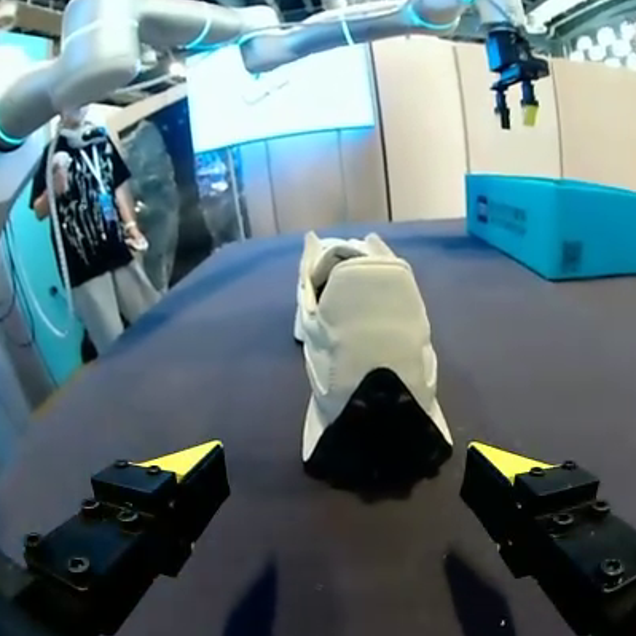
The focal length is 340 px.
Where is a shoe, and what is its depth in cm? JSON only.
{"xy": [375, 432], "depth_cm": 15.9}
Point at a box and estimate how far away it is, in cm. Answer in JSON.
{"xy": [569, 228], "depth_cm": 38.8}
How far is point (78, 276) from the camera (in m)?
1.001
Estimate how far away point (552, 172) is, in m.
1.981
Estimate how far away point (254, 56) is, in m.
0.542
